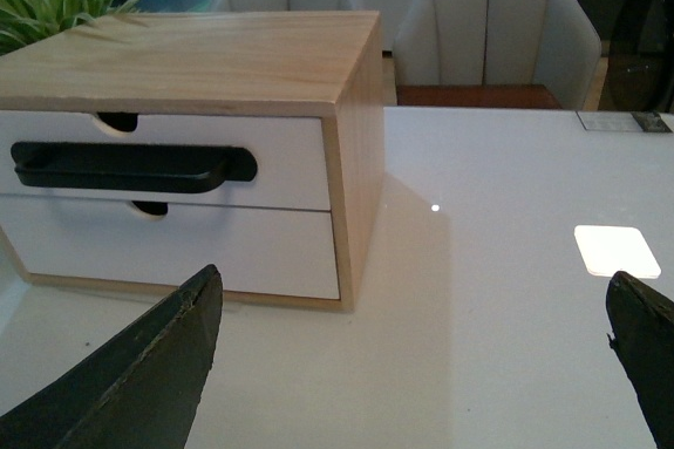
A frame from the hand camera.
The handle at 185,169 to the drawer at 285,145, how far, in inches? 2.9
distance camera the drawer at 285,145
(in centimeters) 34.0
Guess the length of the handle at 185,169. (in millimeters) 186
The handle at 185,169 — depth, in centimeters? 33.6
